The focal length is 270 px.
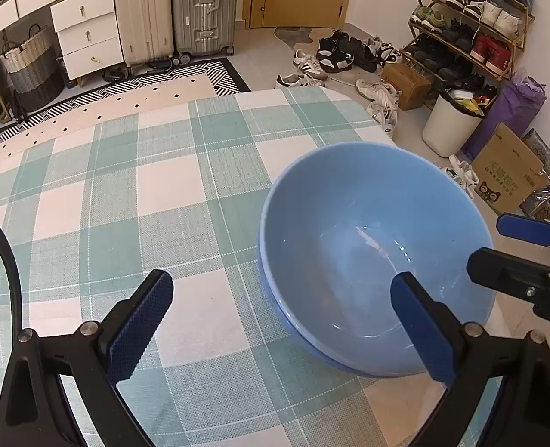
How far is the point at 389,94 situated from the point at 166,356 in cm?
139.3

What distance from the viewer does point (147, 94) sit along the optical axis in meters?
1.119

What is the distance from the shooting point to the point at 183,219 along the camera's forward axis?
27.5 cm

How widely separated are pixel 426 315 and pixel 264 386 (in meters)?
0.175

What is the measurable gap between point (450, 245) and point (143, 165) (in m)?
0.357

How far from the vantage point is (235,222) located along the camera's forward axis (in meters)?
0.281

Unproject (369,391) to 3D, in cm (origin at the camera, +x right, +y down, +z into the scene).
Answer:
(8.5, 15.9, 19.6)

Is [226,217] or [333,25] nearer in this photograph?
[226,217]

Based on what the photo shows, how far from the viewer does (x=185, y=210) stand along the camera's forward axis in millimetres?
282

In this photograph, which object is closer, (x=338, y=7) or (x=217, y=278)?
(x=217, y=278)

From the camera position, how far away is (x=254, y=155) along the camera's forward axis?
333 millimetres

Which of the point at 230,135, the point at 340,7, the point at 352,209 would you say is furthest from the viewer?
the point at 340,7

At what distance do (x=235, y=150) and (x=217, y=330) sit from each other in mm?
224

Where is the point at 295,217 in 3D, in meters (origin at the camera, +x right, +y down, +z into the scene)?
(0.016, -0.005, 0.209)

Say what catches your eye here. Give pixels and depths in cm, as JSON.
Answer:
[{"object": "shoe rack", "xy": [474, 16], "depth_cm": 69.7}, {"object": "white bin", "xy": [452, 124], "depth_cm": 93.6}]

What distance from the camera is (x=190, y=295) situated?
0.235m

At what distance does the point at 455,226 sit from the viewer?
19.4 centimetres

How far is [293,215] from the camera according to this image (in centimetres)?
20.7
